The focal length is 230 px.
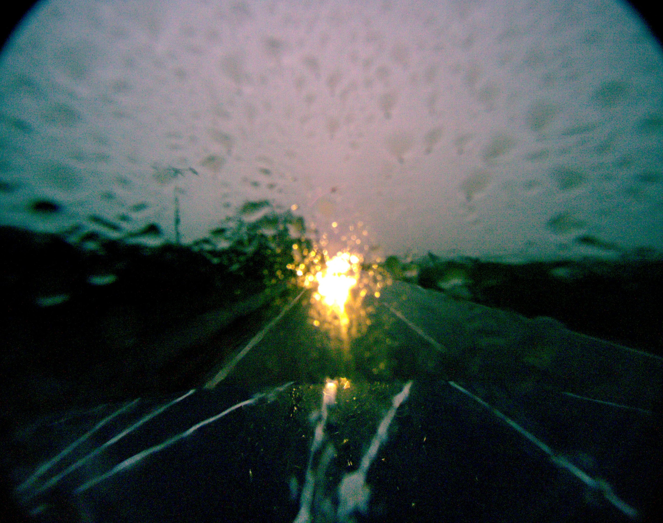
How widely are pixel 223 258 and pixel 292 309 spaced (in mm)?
13429

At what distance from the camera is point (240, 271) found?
1828cm

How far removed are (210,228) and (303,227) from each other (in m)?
21.4

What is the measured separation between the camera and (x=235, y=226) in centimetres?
3029

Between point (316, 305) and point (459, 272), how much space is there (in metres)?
48.8

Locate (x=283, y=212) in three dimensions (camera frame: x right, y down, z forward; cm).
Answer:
(-845, -894, 4020)

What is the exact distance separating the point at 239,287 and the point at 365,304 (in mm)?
11496

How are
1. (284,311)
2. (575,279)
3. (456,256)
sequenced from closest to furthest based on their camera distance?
1. (456,256)
2. (284,311)
3. (575,279)

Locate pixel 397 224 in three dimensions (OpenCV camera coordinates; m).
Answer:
(0.67, -0.41, 2.43)

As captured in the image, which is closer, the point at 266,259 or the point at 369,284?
the point at 369,284

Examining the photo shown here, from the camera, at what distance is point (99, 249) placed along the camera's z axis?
1028 cm

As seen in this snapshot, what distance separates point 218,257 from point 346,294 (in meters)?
12.4

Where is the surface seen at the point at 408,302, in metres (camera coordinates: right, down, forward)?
(3.13, 1.57, 9.57)

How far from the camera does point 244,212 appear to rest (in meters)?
30.7

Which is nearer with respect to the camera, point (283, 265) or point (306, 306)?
point (306, 306)

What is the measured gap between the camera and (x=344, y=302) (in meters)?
9.54

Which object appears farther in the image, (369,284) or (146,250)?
(369,284)

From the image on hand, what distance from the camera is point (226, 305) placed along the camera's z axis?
36.1 ft

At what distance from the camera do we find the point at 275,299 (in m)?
11.2

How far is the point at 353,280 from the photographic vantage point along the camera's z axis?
815 inches

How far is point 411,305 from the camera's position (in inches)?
358

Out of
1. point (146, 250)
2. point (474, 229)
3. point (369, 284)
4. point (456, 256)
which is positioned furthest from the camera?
point (369, 284)

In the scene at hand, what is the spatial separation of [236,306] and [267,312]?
3206mm
